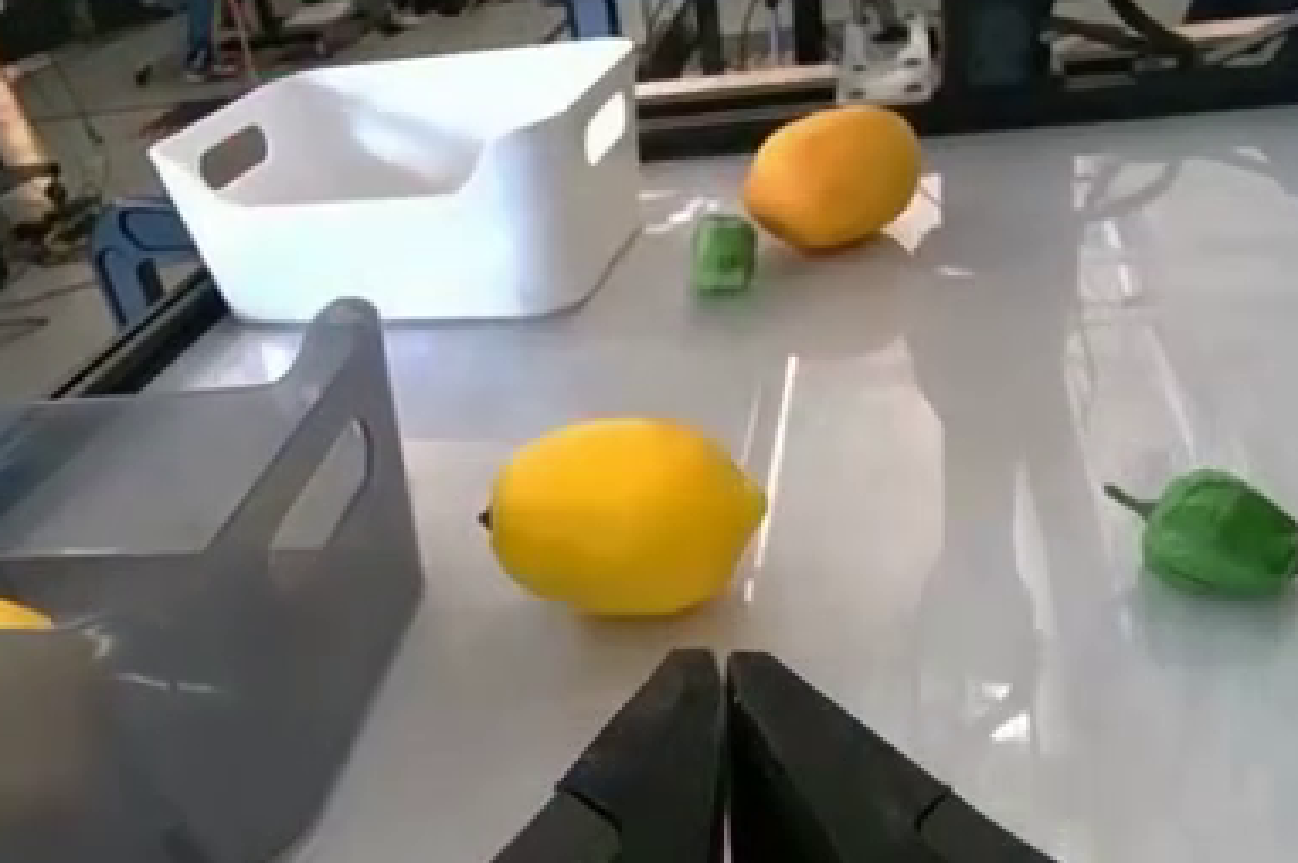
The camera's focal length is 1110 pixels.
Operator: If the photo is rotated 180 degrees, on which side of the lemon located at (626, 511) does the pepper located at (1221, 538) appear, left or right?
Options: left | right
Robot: left
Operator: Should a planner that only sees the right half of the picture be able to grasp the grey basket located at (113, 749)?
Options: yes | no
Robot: no
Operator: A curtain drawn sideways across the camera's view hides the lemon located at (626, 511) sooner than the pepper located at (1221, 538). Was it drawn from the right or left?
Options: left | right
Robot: left
